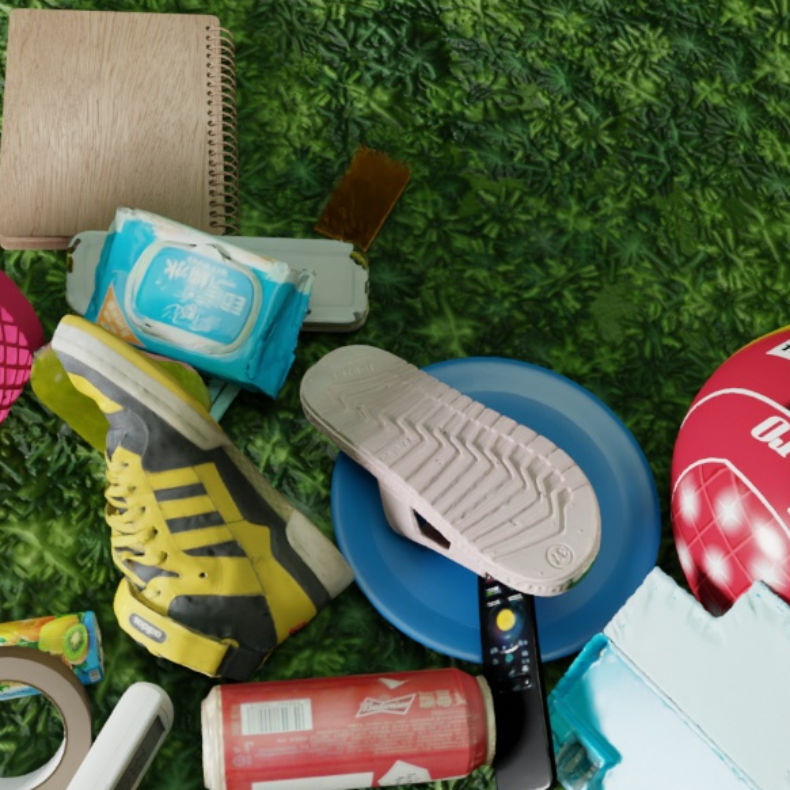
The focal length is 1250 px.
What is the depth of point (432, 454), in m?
0.77
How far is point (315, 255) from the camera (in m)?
0.86
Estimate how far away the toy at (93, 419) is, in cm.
79.0
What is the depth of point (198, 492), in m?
0.69
